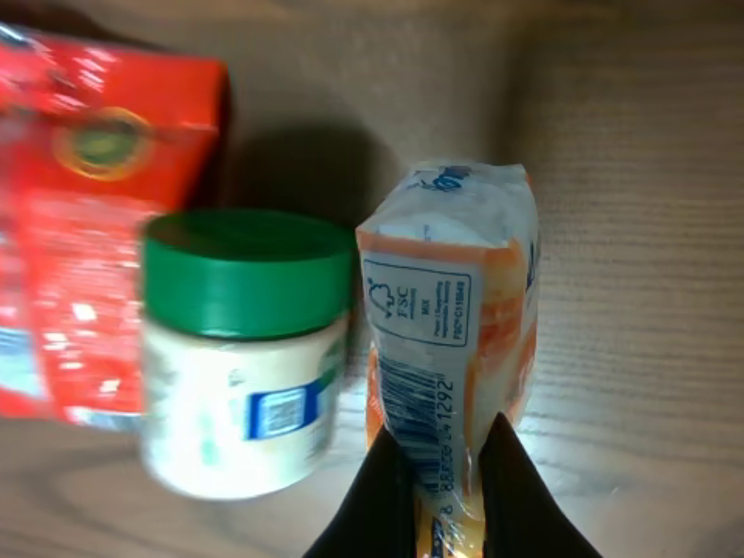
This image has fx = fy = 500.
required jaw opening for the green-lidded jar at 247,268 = 61 millimeters
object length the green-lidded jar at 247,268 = 96 millimeters
